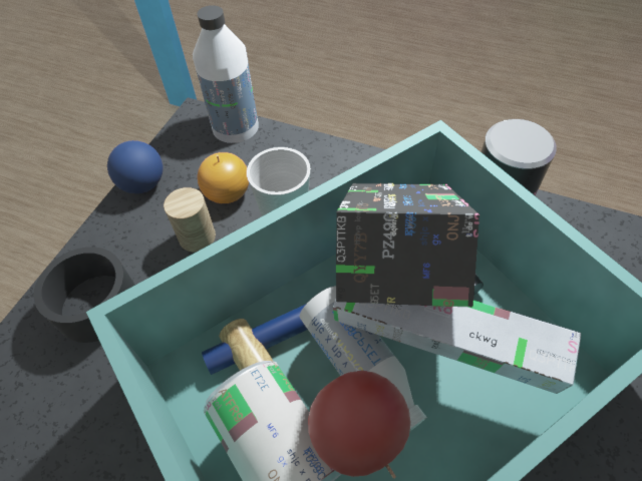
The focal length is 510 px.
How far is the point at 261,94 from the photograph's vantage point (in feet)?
6.848

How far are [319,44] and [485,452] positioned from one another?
2.092m

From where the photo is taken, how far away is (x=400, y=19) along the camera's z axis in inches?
92.90

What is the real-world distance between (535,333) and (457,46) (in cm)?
207.1

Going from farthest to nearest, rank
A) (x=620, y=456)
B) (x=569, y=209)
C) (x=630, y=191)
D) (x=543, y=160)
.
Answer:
(x=630, y=191)
(x=569, y=209)
(x=543, y=160)
(x=620, y=456)

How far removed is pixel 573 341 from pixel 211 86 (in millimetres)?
493

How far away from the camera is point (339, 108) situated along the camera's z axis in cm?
202.4

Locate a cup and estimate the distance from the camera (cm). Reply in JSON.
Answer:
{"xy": [278, 177], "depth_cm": 58.7}

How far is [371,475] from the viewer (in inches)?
18.28

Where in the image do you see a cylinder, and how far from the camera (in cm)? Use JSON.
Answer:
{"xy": [190, 218], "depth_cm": 56.4}

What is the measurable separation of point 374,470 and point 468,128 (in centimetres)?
175.1

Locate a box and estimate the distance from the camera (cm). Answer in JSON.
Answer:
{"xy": [475, 339], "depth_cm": 42.1}

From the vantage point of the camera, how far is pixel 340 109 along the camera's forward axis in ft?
6.627

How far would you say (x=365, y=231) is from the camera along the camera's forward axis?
1.124 feet

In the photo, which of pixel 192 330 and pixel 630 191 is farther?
pixel 630 191

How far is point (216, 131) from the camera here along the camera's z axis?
713 millimetres

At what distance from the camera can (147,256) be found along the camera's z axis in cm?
61.3

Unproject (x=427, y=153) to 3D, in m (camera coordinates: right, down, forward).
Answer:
(0.118, -0.096, 0.568)

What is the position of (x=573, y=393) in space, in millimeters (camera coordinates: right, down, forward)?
(246, 149, 501)

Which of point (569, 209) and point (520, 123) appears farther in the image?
point (569, 209)
